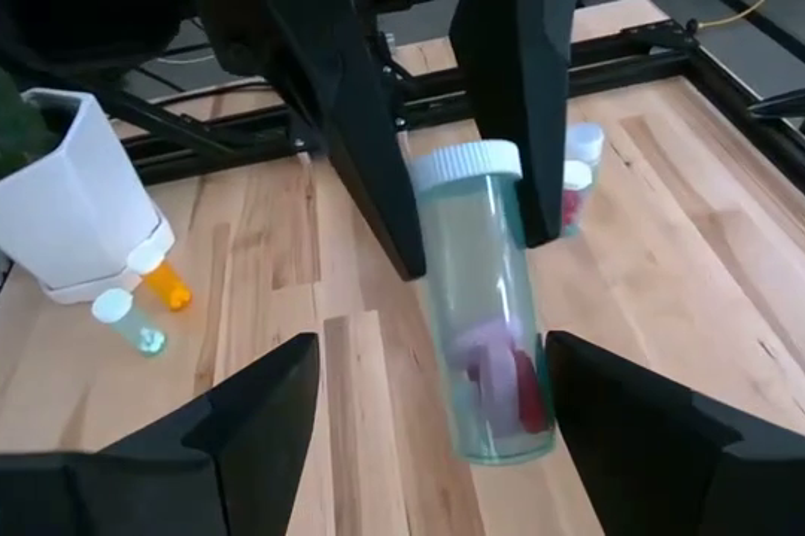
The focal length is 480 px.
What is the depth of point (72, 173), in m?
0.347
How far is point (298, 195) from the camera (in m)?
0.477
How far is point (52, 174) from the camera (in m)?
0.336
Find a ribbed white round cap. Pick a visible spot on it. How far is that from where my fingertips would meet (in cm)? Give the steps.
Where the fingertips would meet: at (440, 349), depth ~ 10.9 cm
Ribbed white round cap: at (583, 134), depth ~ 38.1 cm
Ahead = object depth - fingertip depth = 38.1 - 10.9 = 27.2 cm
Right of the fingertips ~ 14.0 cm
Down from the fingertips ~ -12.4 cm
Total distance = sqrt(ahead**2 + right**2 + down**2) = sqrt(27.2**2 + 14.0**2 + (-12.4)**2) = 33.0 cm
